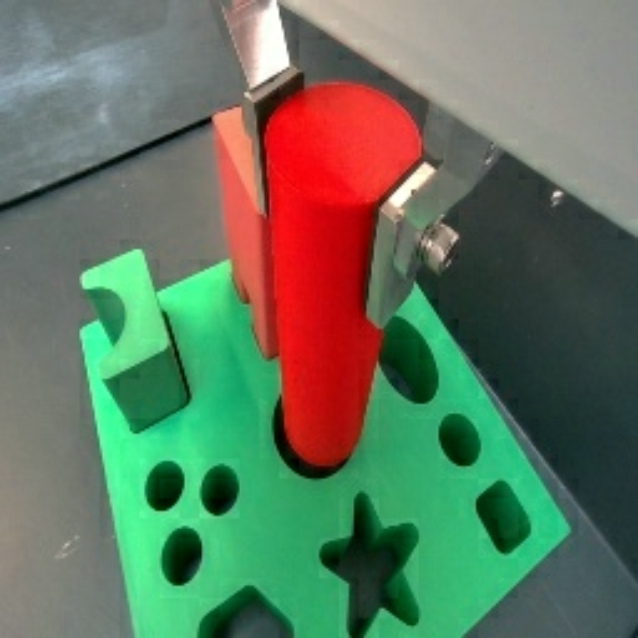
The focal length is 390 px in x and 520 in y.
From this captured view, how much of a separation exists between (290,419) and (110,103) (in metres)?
0.344

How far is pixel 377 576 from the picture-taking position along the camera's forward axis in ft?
0.814

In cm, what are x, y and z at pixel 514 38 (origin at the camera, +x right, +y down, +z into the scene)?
(3.4, -3.5, 6.4)

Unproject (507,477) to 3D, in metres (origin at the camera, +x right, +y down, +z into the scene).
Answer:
(0.119, 0.072, 0.235)

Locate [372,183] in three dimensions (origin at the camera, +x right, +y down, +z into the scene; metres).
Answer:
(0.018, -0.030, 0.115)

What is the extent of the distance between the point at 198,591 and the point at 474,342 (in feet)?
0.812

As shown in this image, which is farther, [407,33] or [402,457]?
[402,457]

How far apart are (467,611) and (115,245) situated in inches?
13.76

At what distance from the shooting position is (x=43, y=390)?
0.295 m

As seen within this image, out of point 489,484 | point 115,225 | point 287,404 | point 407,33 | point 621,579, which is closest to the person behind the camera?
point 407,33

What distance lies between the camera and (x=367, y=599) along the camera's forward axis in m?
0.243

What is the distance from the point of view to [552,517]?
22.6 cm

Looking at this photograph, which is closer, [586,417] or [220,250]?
[586,417]

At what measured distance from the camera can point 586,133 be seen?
0.062 metres

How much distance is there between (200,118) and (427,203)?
39.4 cm

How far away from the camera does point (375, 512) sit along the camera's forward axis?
22.3 centimetres

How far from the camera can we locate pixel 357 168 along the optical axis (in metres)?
0.117

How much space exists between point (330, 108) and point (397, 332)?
184 millimetres

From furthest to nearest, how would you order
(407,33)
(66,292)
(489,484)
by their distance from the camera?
(66,292) → (489,484) → (407,33)

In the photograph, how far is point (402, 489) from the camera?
228mm

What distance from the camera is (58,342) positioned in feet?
1.027

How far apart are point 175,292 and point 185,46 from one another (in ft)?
0.856
